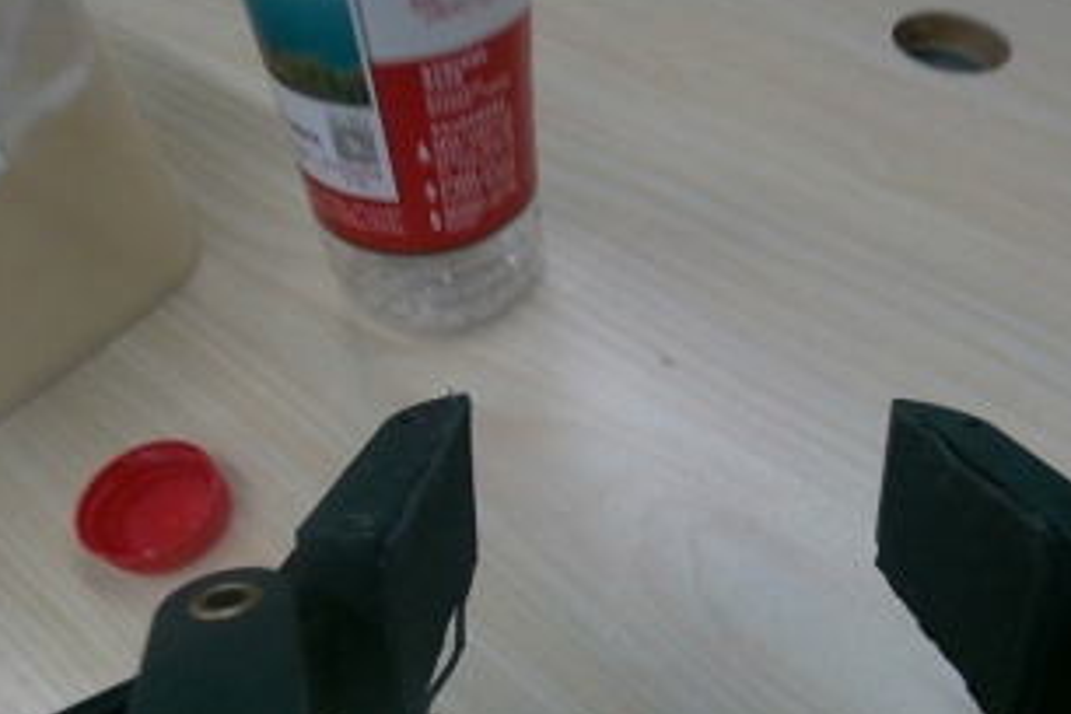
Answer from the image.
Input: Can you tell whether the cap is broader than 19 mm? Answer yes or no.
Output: Yes.
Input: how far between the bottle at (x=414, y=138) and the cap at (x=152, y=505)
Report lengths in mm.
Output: 114 mm.
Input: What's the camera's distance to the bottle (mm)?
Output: 169 mm.
